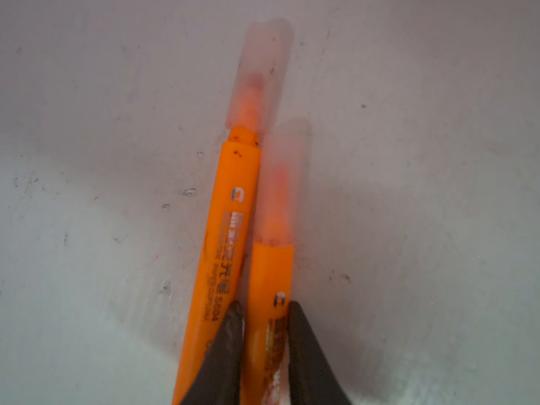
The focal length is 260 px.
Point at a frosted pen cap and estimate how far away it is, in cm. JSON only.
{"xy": [266, 49], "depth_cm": 10.3}
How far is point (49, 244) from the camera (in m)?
0.117
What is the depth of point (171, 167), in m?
0.108
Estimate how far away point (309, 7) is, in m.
0.100
